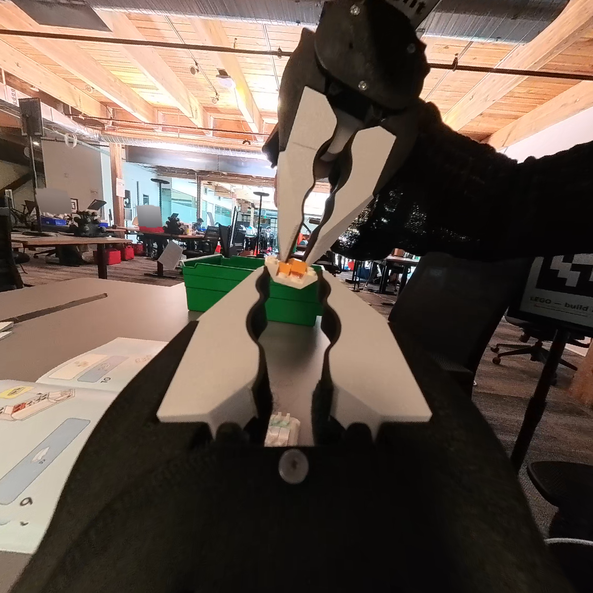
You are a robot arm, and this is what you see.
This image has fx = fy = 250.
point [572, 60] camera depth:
3.078m
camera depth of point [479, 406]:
1.697m
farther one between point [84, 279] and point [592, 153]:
Point [84, 279]
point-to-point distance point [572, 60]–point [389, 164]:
5.275m
